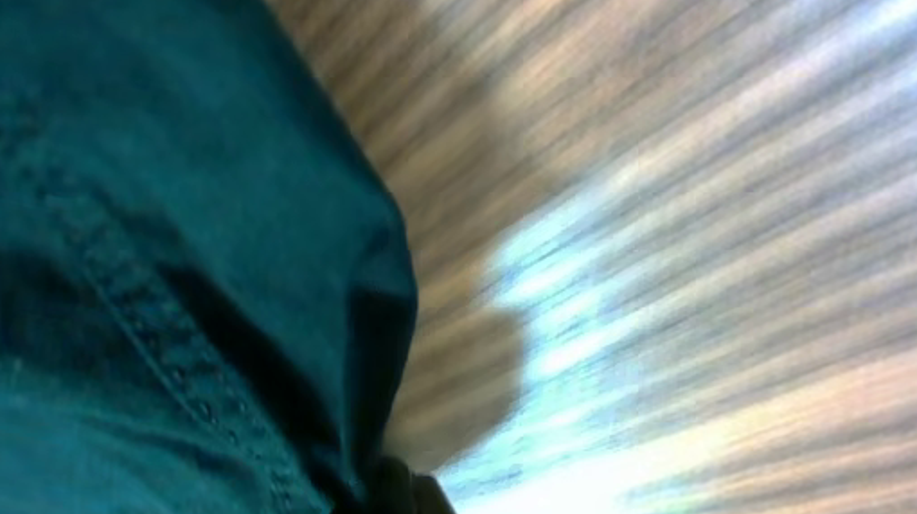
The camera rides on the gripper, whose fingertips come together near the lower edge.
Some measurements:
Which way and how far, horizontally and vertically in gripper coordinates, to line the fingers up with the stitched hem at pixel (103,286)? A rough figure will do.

It's 2 inches to the left and 1 inch up.

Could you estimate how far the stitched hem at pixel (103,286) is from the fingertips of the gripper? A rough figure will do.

Distance from the fingertips to the stitched hem at pixel (103,286): 3 inches.

